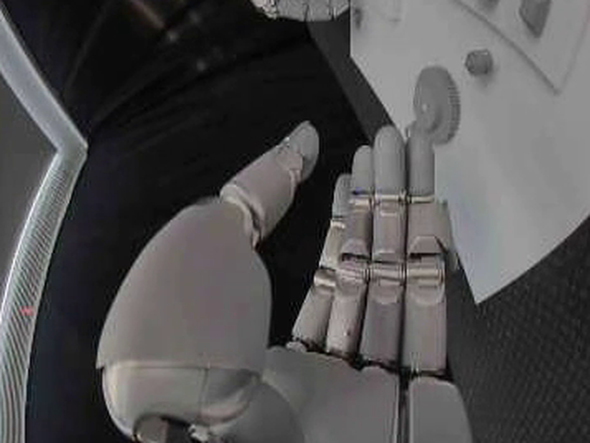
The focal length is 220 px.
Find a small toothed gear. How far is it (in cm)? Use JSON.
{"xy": [437, 100], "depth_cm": 16.3}
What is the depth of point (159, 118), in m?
1.266
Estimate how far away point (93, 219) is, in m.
1.029
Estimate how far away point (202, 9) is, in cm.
100.6
